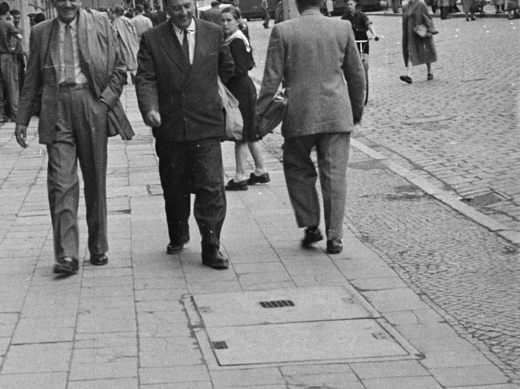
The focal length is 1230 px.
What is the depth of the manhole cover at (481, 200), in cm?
970.3
